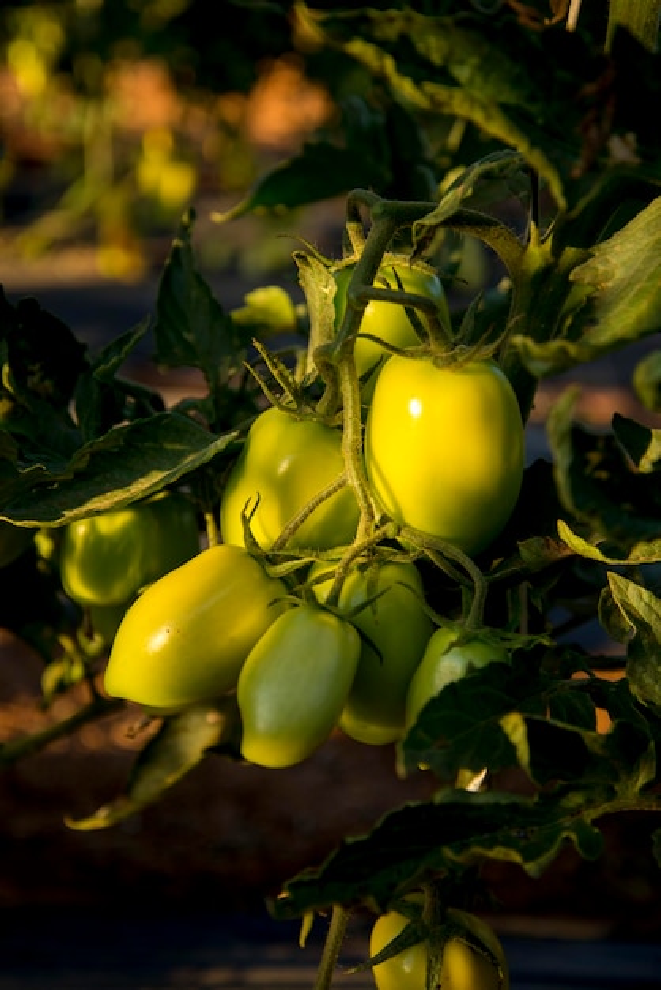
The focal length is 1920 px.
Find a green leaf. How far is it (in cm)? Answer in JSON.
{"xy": [446, 845], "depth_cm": 64.0}
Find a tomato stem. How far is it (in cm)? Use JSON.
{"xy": [465, 565], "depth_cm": 66.3}
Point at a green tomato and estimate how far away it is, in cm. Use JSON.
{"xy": [446, 449], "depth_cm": 64.5}
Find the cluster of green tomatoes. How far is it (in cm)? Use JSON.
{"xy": [317, 552], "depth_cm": 68.7}
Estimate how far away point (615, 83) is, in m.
0.59
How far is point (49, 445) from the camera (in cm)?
79.5
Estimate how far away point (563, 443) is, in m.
0.58
